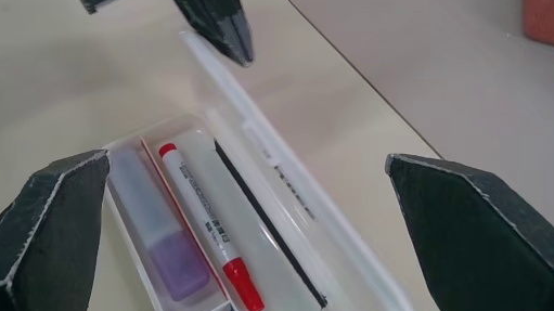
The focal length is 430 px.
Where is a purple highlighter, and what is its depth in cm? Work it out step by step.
Position in the image: (177, 259)
Edges: (136, 231), (171, 212)
Span in pixels = √((171 - 136)² + (231 - 212)²) = 40 px
Actual span ≈ 2.5 cm
Depth = focal length · actual span / span in pixels = 430 · 2.5 / 40 = 26.9 cm
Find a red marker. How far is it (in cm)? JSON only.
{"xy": [190, 189], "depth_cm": 28.9}
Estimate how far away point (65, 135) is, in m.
0.316
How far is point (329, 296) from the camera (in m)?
0.250
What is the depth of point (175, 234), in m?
0.265
